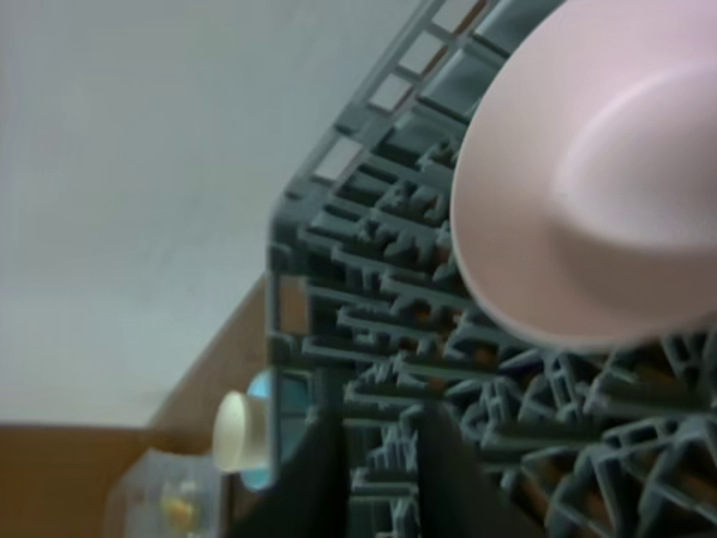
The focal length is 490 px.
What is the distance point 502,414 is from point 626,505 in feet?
0.274

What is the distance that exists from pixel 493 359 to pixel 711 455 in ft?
0.430

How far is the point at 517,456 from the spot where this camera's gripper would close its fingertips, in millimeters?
220

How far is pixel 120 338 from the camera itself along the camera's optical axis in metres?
0.880

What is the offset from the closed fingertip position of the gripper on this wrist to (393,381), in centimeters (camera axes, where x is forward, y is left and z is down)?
(30.8, -2.7, 5.9)

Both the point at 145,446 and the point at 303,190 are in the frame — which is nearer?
the point at 303,190

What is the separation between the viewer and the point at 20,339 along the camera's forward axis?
84.9cm

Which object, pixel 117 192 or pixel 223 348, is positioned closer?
pixel 117 192

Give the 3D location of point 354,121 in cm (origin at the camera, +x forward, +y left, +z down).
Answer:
(39.5, 0.3, -12.0)

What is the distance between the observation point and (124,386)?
1057mm

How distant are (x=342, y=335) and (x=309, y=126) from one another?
0.235 m

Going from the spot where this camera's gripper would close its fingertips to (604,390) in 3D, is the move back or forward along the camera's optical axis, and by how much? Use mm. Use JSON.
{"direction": "forward", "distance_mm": 81}

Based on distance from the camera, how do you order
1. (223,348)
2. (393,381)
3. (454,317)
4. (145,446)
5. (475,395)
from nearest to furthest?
(475,395)
(454,317)
(393,381)
(223,348)
(145,446)

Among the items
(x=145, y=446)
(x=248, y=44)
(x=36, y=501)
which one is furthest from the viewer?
(x=145, y=446)

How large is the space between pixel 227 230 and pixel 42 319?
389mm

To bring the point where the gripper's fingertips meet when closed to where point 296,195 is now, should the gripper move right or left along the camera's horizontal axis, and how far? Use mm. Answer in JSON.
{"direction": "left", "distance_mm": 61}

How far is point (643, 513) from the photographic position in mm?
218

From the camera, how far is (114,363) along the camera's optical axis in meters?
0.962

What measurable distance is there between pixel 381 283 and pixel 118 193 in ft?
1.195

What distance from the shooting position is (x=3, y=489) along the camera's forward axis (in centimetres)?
107.1

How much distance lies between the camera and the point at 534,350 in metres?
0.287

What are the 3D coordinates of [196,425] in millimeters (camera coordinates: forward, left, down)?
(903, 299, 289)

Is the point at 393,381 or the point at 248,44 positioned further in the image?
the point at 248,44

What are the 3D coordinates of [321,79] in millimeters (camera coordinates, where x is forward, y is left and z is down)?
(487, 36, -190)

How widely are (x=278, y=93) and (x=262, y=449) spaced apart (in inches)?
13.94

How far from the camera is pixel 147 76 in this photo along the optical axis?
0.466 m

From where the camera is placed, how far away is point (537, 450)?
10.72 inches
